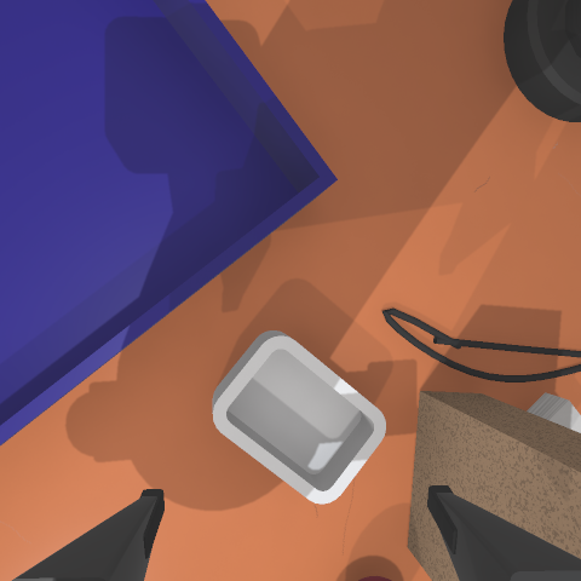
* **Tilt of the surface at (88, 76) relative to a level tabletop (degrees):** 0
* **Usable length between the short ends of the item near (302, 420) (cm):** 6
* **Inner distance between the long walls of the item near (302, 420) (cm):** 4
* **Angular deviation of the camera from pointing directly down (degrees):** 11
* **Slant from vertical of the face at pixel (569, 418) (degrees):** 90
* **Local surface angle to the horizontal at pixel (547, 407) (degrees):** 90
